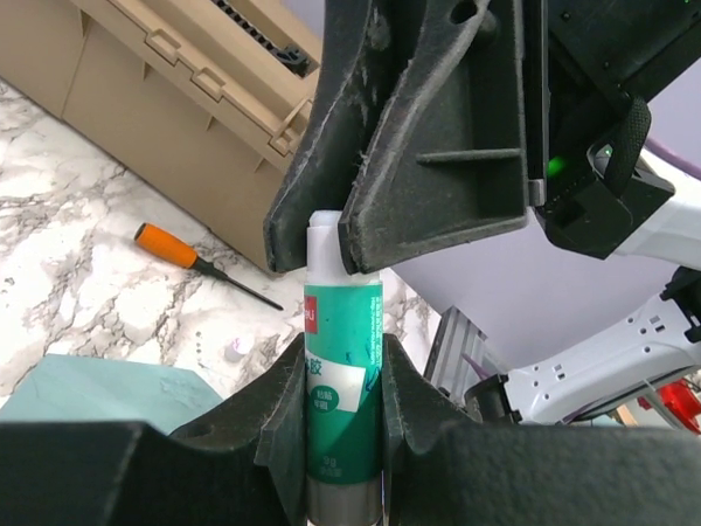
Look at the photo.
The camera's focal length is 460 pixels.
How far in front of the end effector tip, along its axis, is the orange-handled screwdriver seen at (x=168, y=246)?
around 26.9 cm

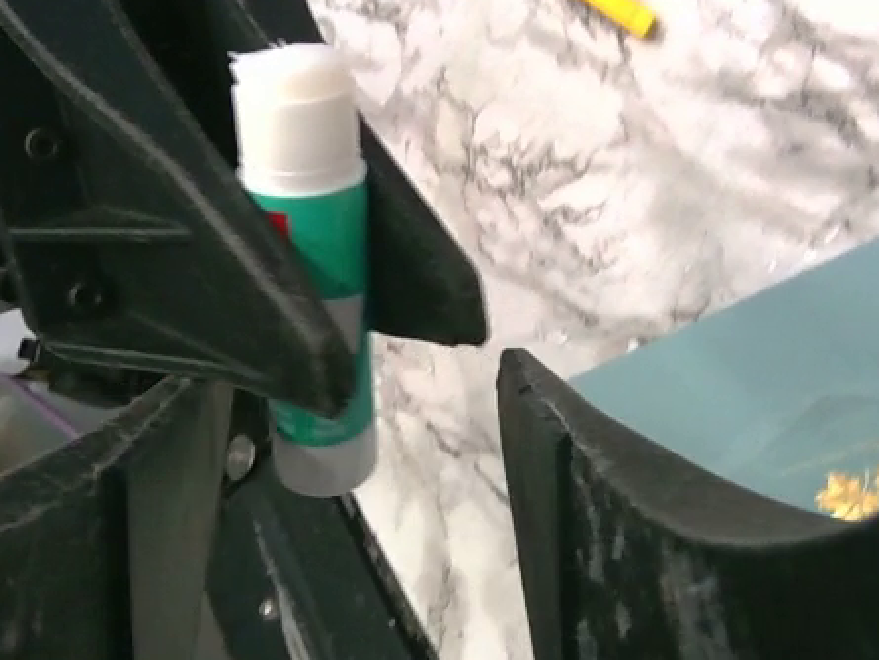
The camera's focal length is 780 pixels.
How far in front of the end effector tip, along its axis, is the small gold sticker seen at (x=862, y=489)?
around 3.4 cm

